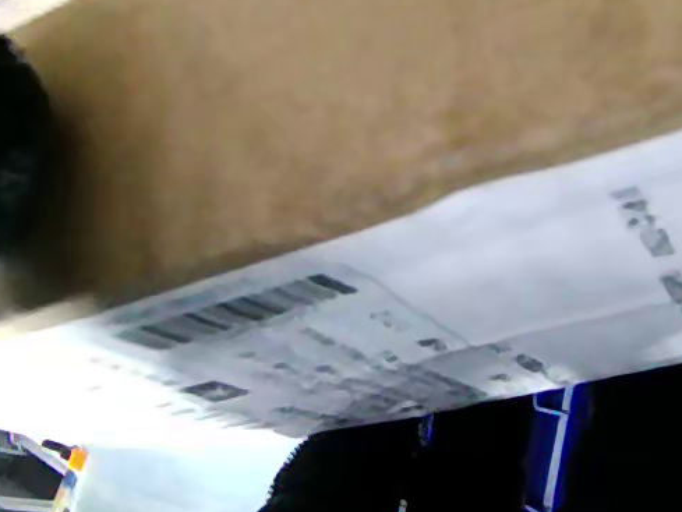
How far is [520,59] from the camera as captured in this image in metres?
0.06

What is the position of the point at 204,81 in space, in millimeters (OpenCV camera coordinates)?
(-14, -19, 82)

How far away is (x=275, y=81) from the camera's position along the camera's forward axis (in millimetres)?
76

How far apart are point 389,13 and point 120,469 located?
38.21 inches

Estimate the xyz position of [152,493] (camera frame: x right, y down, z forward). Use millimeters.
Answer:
(-208, 267, 920)

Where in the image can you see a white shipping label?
[558,279]

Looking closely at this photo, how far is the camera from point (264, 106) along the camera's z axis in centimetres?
7.6

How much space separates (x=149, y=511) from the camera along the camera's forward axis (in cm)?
91.4

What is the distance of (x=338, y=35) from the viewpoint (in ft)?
0.24

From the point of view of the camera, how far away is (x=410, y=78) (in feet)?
0.22

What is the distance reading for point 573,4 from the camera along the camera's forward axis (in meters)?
0.06

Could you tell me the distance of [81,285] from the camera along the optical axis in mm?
85
